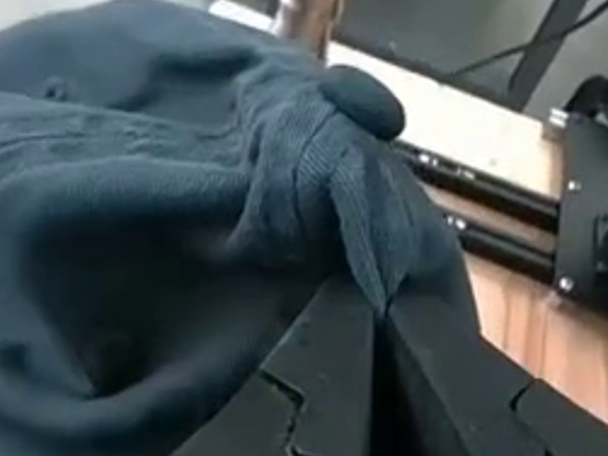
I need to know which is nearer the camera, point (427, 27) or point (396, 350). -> Point (396, 350).
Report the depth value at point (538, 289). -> 60.8 cm.
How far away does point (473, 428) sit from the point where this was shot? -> 6.7 cm.
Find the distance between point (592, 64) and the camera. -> 219.9 cm.
